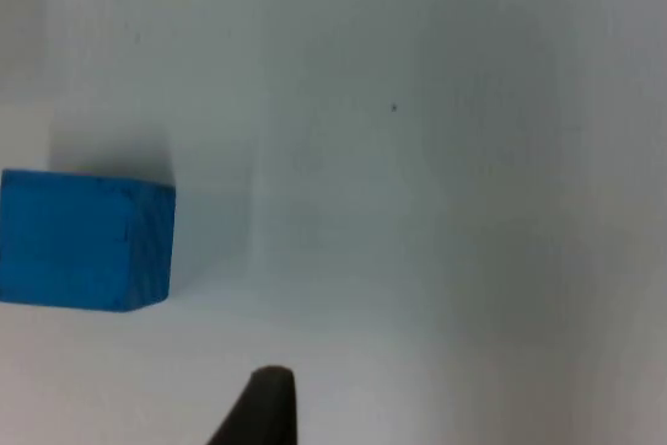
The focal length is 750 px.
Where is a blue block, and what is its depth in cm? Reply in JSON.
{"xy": [81, 241], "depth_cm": 26.6}
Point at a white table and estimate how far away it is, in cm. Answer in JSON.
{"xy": [452, 146], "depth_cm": 30.3}
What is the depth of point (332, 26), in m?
0.310
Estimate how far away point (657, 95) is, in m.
0.297
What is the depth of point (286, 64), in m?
0.311
